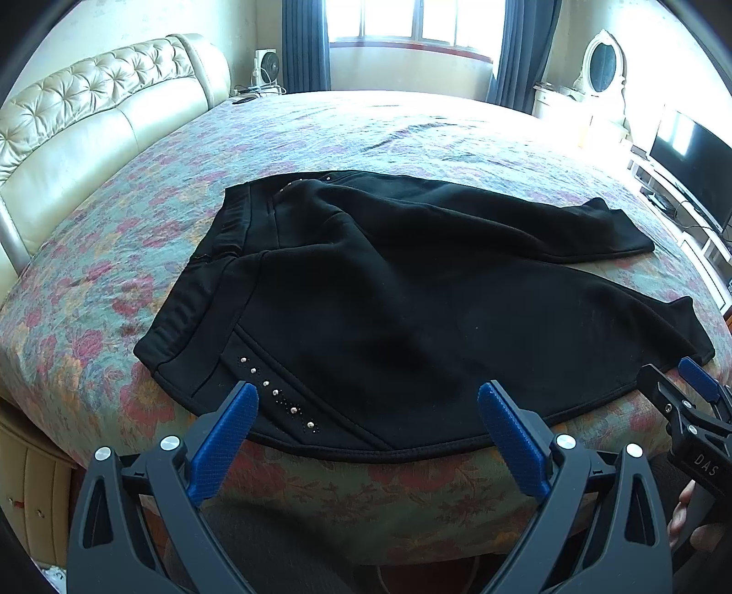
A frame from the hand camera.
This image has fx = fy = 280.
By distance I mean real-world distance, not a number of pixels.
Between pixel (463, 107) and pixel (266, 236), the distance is 123.5 cm.
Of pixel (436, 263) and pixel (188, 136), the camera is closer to pixel (436, 263).
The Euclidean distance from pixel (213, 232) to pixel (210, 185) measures 20.1 cm.
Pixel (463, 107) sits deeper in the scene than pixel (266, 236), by 69.8 cm.
